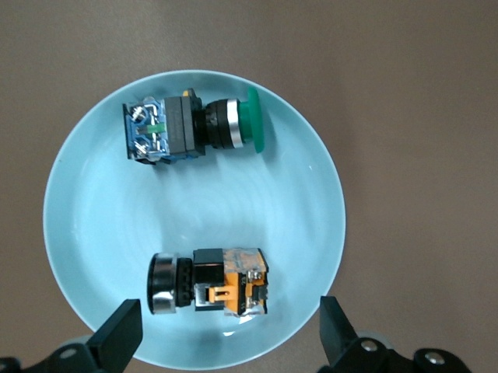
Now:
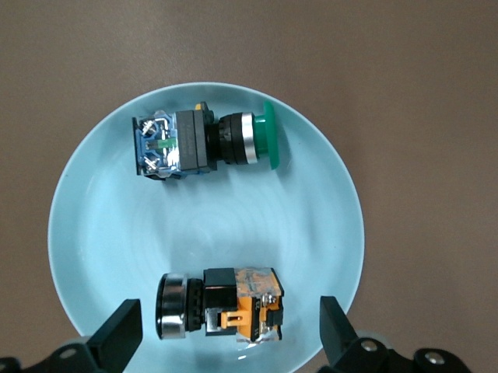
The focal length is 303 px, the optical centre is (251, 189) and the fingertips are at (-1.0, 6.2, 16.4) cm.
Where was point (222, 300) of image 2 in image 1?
[210, 276]
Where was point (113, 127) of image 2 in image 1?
[104, 113]
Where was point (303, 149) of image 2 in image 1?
[287, 135]
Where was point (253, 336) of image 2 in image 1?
[239, 309]
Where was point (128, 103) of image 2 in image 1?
[118, 91]
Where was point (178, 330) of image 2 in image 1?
[169, 305]
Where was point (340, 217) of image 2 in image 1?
[323, 200]
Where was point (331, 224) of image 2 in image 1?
[314, 206]
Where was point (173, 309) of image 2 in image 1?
[164, 285]
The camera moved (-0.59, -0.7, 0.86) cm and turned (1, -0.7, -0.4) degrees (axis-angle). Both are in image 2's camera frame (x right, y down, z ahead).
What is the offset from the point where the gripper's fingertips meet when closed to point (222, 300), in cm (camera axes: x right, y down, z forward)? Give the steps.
Same point in image 1: (210, 276)
Lens distortion: small
With the camera's turn undone = (210, 276) rotated by (-1, 0.7, 0.4) degrees = (213, 281)
Shift in y = 281 - 300 = -19 px
Pixels from centre = 281 - 189 = 92 px
Depth = (focal length * move down - pixels from centre * move ahead) / shift = (303 * (-0.7) - 92 * 0.86) / (-19) = (-212.1 - 79.12) / (-19) = -291.22 / (-19) = 15.3 cm
Right of the camera = (x - centre x) * depth / focal length = (222 - 251) * 15.3 / 303 = -1.5 cm
Down from the camera = (y - centre y) * depth / focal length = (300 - 189) * 15.3 / 303 = 5.6 cm
Offset = (right, down, depth) - fingertips = (-1.5, 5.6, 15.3) - (-1.0, 6.2, 16.4) = (-0.5, -0.6, -1.1) cm
If I closed now, would that point be between the fingertips? yes
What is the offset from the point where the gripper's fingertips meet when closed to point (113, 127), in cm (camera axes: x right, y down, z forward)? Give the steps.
Same point in image 1: (104, 113)
Lens distortion: small
With the camera's turn undone = (104, 113) rotated by (-1, 0.7, 0.4) degrees = (110, 118)
Shift in y = 118 - 127 = -9 px, too small to triangulate
Estimated depth ≈ 17.7 cm
Right of the camera = (x - centre x) * depth / focal length = (113 - 251) * 17.7 / 303 = -8.1 cm
Down from the camera = (y - centre y) * depth / focal length = (127 - 189) * 17.7 / 303 = -3.6 cm
Offset = (right, down, depth) - fingertips = (-8.1, -3.6, 17.7) - (-1.0, 6.2, 16.4) = (-7.1, -9.8, 1.3) cm
If I closed now, would that point be between the fingertips? no
